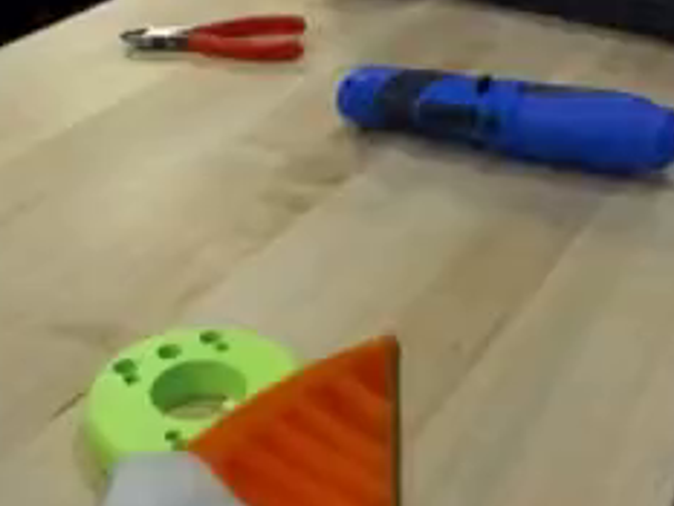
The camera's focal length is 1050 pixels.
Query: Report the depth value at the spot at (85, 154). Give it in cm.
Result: 64.6 centimeters
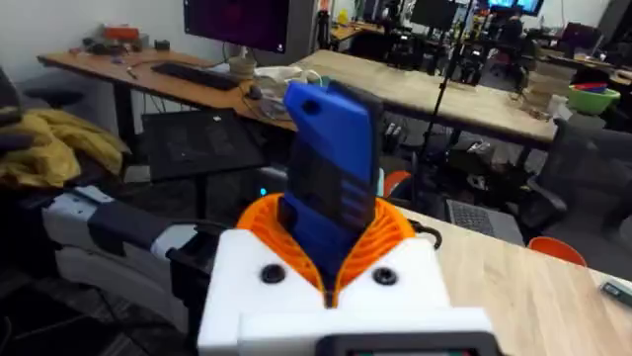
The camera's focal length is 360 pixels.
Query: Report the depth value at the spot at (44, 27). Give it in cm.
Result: 166.3 centimeters
